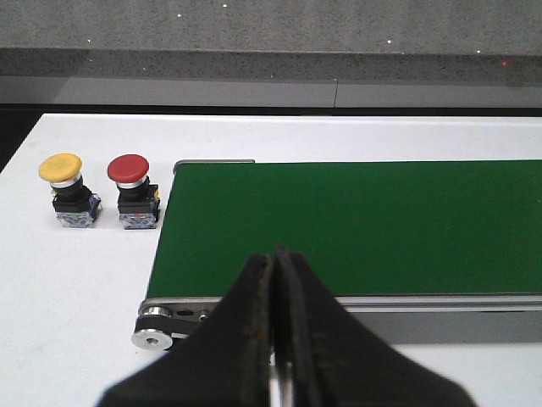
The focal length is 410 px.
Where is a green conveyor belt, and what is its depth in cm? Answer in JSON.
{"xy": [381, 228], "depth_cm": 34.6}
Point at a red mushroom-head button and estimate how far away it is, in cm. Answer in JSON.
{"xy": [127, 169], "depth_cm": 39.5}
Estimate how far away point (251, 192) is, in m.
0.38
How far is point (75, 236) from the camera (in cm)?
42.9
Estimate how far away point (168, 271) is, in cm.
31.5
